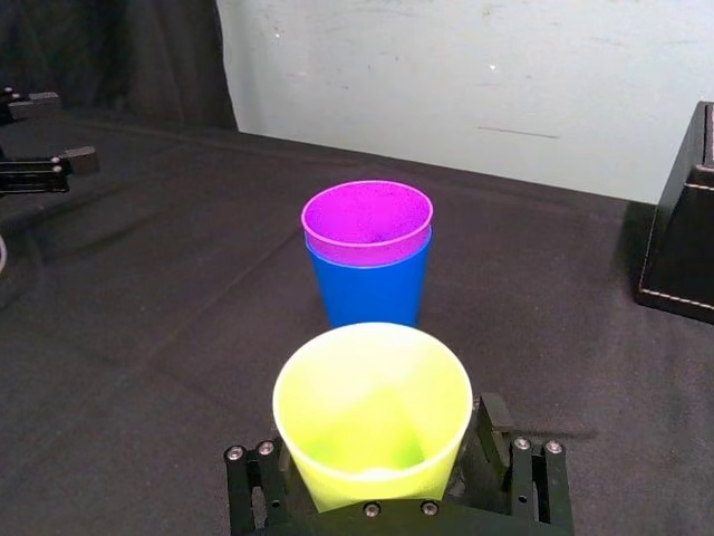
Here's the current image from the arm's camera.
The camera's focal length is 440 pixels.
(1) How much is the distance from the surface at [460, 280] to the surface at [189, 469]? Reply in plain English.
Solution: Straight line: 20.6 cm.
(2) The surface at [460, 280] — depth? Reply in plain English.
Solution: Estimated at 31.5 cm.
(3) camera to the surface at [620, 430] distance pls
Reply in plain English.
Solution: Around 21.5 cm.
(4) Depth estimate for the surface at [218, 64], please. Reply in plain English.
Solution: It's about 76.4 cm away.
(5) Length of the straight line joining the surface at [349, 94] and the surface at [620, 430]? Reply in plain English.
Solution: 70.7 cm
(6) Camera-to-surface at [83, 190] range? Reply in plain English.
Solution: Close to 47.2 cm.
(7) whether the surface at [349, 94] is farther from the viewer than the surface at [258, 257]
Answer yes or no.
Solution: Yes.
